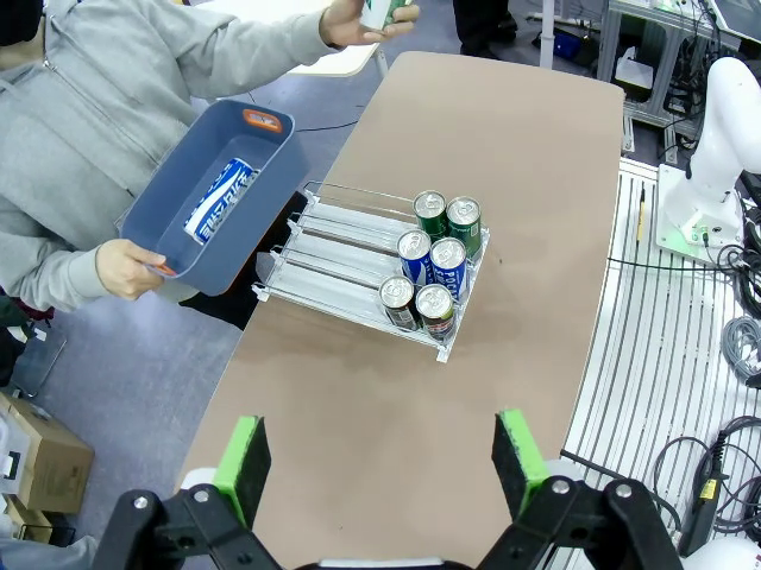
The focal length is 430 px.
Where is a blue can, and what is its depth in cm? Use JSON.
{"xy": [239, 175], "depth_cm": 68.6}
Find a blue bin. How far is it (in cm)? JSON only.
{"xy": [233, 130], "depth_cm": 73.2}
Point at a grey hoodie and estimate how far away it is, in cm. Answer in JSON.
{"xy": [93, 115], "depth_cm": 53.4}
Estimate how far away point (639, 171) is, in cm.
91.0
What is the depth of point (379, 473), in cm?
62.9
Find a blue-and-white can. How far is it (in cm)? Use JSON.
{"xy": [447, 252], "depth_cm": 60.4}
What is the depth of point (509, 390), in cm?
64.3
